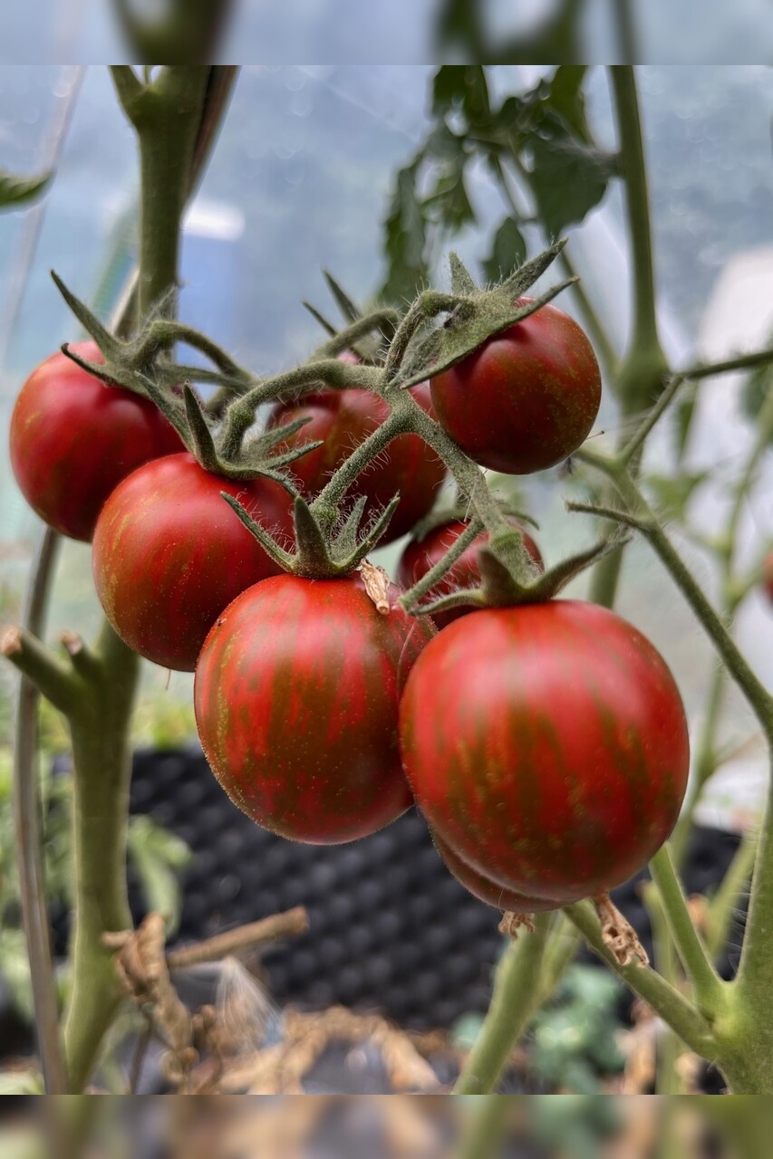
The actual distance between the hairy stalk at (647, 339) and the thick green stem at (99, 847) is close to 18.4 centimetres.
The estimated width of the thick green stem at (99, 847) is 1.2 centimetres.
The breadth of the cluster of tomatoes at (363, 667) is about 12.8 centimetres.
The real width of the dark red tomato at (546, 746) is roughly 4.6 centimetres.
